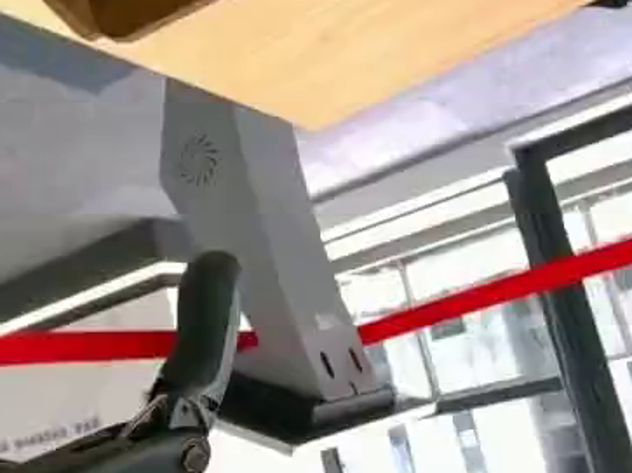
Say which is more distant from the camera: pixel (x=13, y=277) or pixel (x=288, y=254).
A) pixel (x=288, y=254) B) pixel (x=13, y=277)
B

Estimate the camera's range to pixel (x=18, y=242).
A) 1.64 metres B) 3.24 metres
B

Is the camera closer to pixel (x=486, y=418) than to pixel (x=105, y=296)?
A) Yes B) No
B

